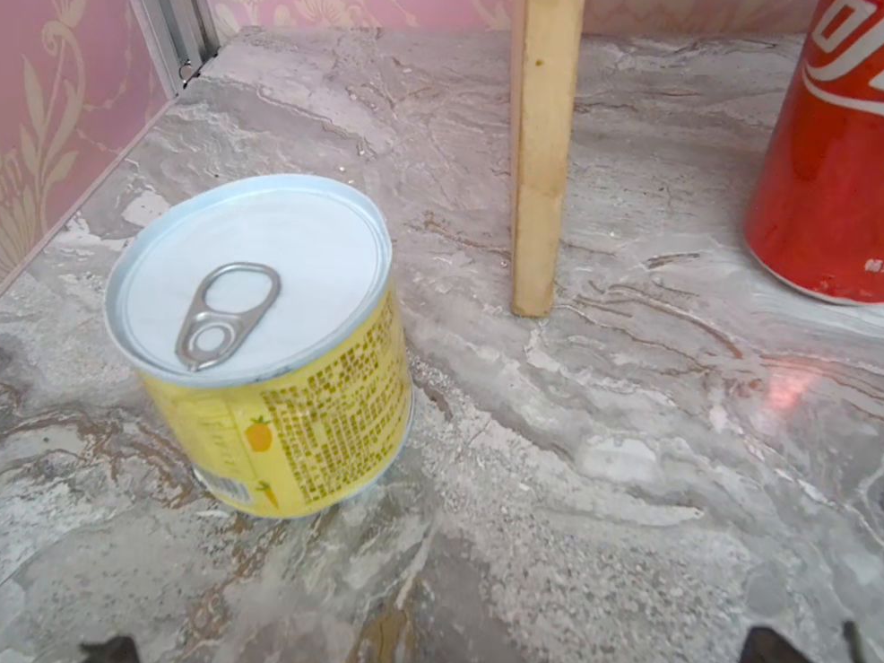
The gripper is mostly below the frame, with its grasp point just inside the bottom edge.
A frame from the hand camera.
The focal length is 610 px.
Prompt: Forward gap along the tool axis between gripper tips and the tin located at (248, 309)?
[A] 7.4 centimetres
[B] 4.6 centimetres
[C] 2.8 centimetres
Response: A

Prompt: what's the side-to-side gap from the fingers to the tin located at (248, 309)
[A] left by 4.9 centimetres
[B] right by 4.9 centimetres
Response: A

